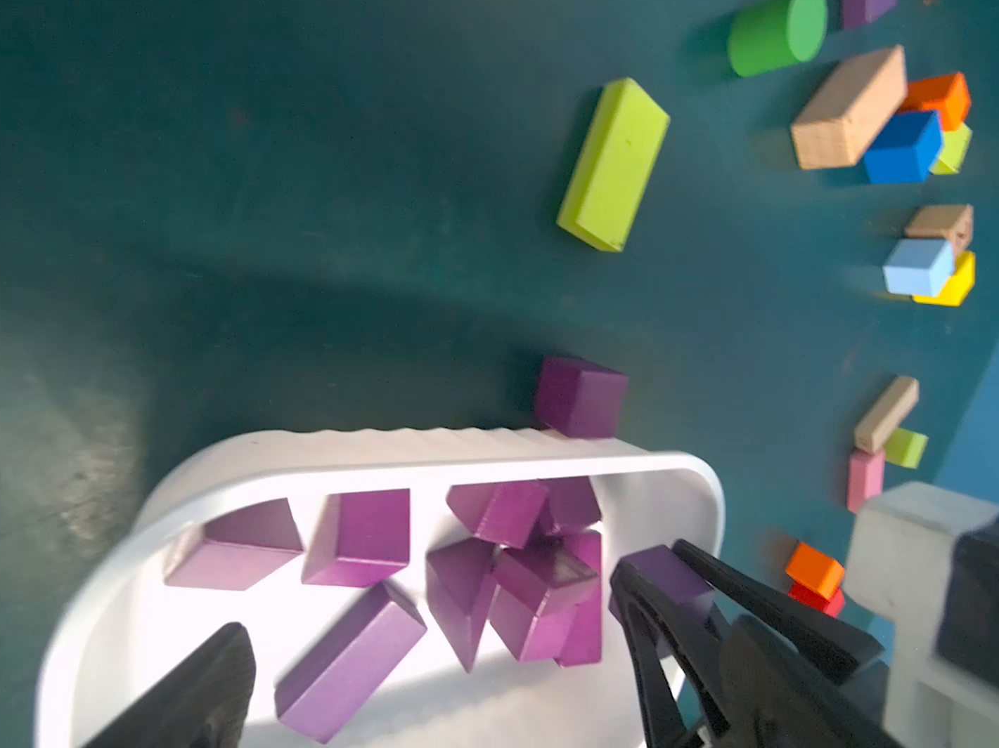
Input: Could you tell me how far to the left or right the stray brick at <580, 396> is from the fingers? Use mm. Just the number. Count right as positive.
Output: +41
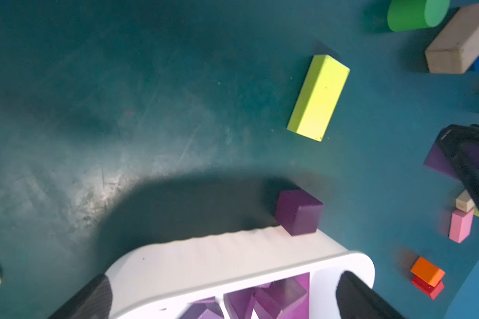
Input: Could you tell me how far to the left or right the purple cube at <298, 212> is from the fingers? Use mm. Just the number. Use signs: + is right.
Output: +65
